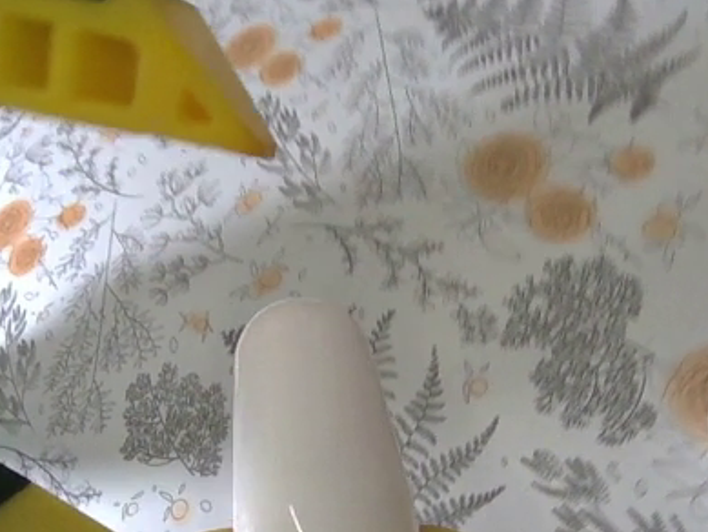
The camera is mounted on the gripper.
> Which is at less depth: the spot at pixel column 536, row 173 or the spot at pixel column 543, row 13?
The spot at pixel column 536, row 173.
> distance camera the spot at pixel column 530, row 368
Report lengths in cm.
29.4 centimetres.
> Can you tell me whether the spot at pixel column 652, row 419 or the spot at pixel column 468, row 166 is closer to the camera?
The spot at pixel column 652, row 419.
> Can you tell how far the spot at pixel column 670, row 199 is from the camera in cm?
31.4 centimetres.
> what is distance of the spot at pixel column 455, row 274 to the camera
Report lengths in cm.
33.0 centimetres.
